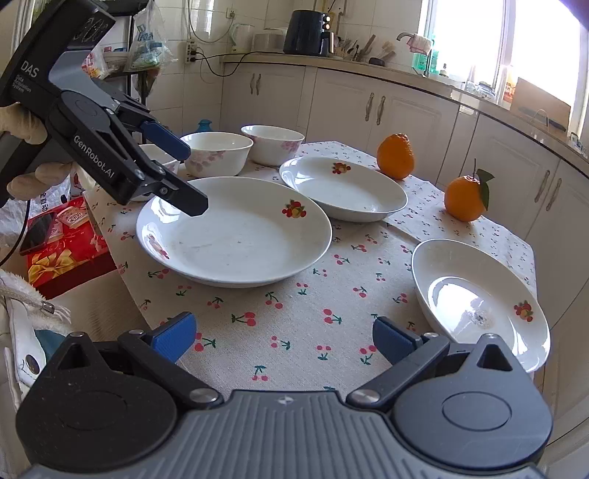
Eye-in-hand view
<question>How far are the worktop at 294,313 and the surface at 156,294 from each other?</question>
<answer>They're about 11.0 cm apart.</answer>
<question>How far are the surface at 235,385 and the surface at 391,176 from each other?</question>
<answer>They're about 49.4 cm apart.</answer>
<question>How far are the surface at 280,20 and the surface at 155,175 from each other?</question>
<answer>They're about 226.7 cm apart.</answer>
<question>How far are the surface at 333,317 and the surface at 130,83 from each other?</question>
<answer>They're about 178.7 cm apart.</answer>
